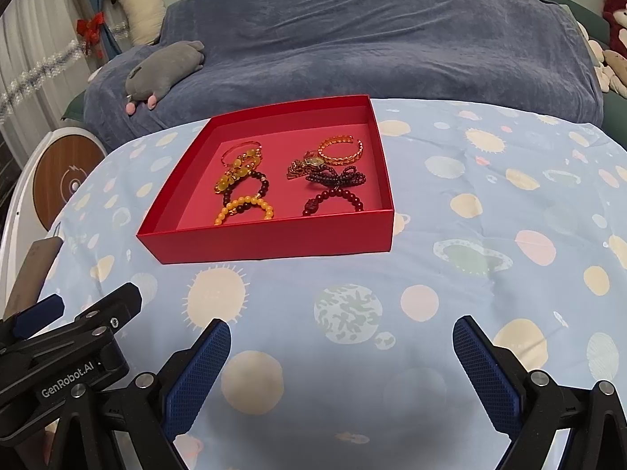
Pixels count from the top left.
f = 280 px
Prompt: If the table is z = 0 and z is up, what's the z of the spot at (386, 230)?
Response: Its height is 1.1 inches.

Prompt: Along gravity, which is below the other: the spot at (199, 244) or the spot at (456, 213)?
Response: It's the spot at (456, 213).

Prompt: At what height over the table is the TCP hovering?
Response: The drop is 2.7 inches.

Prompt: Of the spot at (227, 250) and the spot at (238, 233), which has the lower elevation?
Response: It's the spot at (227, 250).

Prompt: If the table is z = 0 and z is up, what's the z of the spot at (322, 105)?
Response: It's 1.5 inches up.

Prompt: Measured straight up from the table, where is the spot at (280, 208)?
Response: Its height is 0.0 inches.

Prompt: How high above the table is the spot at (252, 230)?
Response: It's 1.6 inches up.

